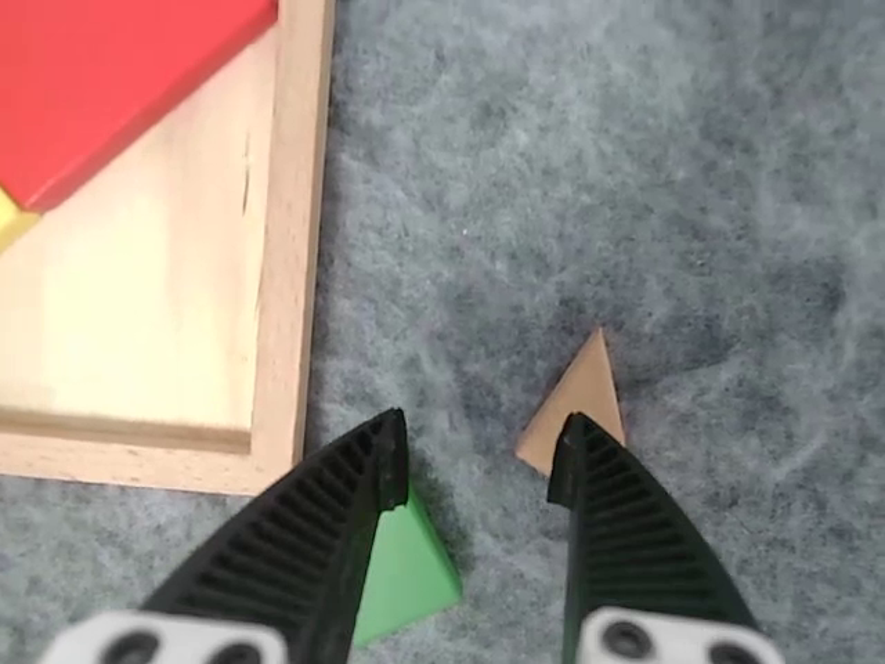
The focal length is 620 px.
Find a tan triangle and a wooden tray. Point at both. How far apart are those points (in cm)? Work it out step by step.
Tan triangle: at (585, 390), depth ≈ 13.9 cm
Wooden tray: at (143, 291), depth ≈ 14.2 cm
Offset in the image plane ≈ 10.2 cm
Depth offset = 14.2 − 13.9 = 0.3 cm
Total distance = √(offset in the image plane² + depth offset²) = √(10.2² + 0.3²) = 10.2 cm
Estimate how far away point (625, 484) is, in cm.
10.4
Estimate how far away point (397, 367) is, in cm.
14.7
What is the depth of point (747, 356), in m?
0.146
